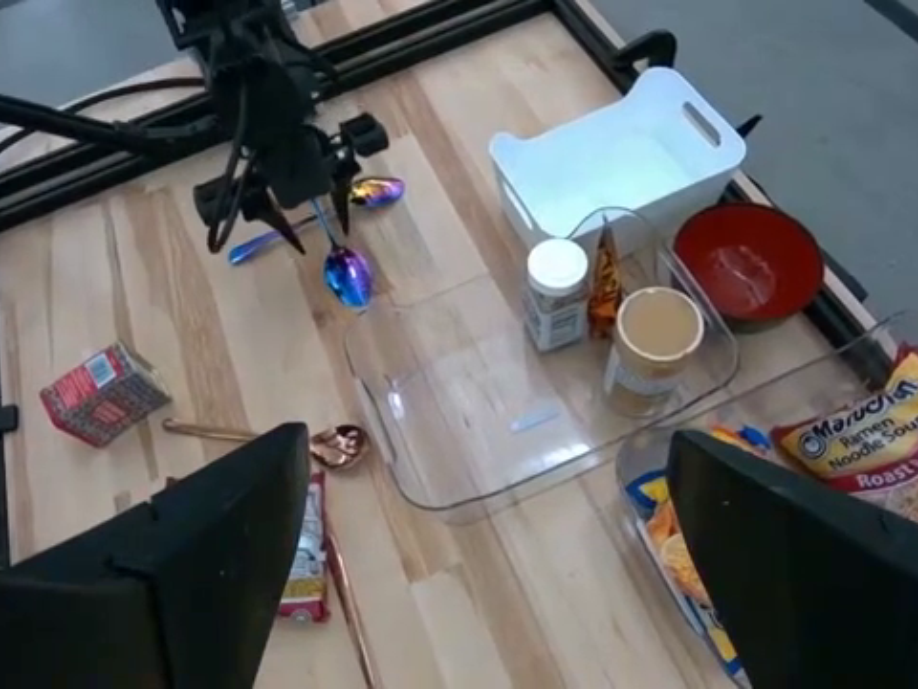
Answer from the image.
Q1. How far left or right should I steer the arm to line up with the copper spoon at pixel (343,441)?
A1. left 3.5 in

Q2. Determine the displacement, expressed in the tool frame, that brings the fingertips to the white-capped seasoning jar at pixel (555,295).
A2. right 3.1 in, then down 2.9 in, then forward 14.0 in

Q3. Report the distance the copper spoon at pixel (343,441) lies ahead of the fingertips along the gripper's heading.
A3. roughly 14.8 in

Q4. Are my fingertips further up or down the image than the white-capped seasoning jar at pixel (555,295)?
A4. down

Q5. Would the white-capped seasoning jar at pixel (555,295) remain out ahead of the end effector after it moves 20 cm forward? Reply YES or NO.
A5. YES

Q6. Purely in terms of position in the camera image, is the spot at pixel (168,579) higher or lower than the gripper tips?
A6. lower

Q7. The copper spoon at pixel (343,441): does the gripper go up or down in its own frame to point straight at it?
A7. down

